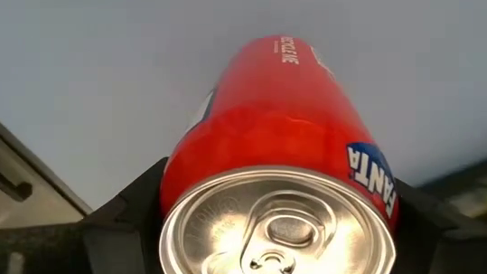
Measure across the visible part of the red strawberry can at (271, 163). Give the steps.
Physical size ≈ 5.7 cm
Edge pixels: (168, 163), (386, 163)
Size in the image = 386 - 168 = 218 px
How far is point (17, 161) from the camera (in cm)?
25.6
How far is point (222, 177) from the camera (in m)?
0.067
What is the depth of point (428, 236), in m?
0.069
